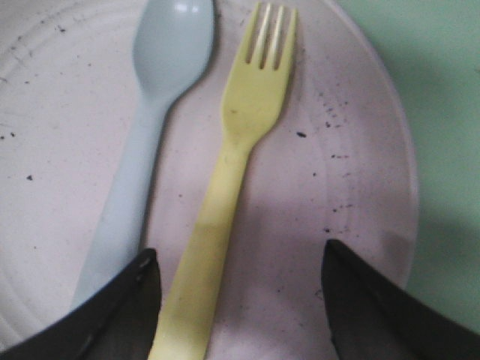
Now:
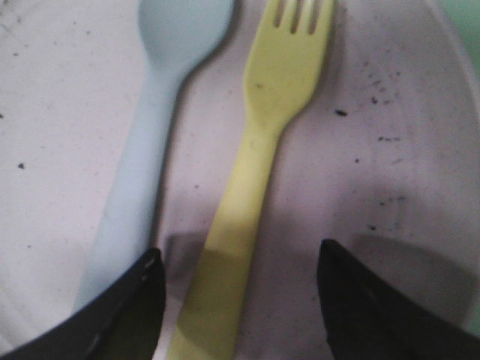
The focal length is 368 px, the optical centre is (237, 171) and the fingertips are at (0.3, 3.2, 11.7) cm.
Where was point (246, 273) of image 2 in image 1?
[221, 269]
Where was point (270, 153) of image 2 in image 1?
[241, 167]
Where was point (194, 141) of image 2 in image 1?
[178, 157]
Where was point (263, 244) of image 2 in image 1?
[236, 244]
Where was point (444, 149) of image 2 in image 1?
[381, 165]
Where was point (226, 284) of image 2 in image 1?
[204, 278]
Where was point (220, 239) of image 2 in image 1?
[199, 241]
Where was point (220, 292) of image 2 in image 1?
[199, 284]
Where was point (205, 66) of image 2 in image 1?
[189, 94]
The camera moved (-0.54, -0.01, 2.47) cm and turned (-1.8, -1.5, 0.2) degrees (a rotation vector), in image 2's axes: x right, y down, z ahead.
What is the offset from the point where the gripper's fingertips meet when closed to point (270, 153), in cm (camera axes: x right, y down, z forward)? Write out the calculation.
In image 1: (241, 167)
Lens distortion: small
Corrected for the turn = (241, 167) rotated by (1.8, 1.5, -0.2) degrees = (251, 155)
Disparity in x = 251 - 270 = -19 px
Pixels from centre = 251 - 237 = 14 px
Depth = (focal length * move right - pixels from centre * move ahead) / disparity = (368 * (-0.54) - 14 * 2.47) / (-19) = (-198.72 - 34.58) / (-19) = -233.3 / (-19) = 12.3 cm
Right of the camera = (x - centre x) * depth / focal length = (270 - 237) * 12.3 / 368 = 1.1 cm
Down from the camera = (y - centre y) * depth / focal length = (153 - 171) * 12.3 / 368 = -0.6 cm
Offset = (right, down, depth) - fingertips = (1.1, -0.6, 12.3) - (0.3, 3.2, 11.7) = (0.8, -3.8, 0.6) cm
Would the fingertips close on that exact spot? no
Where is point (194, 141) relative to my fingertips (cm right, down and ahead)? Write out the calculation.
In image 1: (178, 157)
Lens distortion: small
Corrected for the turn = (178, 157) rotated by (1.8, 1.5, -0.2) degrees = (188, 146)
Disparity in x = 188 - 194 = -6 px, too small to triangulate
Depth ≈ 13.1 cm
Right of the camera = (x - centre x) * depth / focal length = (194 - 237) * 13.1 / 368 = -1.5 cm
Down from the camera = (y - centre y) * depth / focal length = (141 - 171) * 13.1 / 368 = -1.1 cm
Offset = (right, down, depth) - fingertips = (-1.5, -1.1, 13.1) - (0.3, 3.2, 11.7) = (-1.8, -4.3, 1.4) cm
Would the fingertips close on that exact spot? no
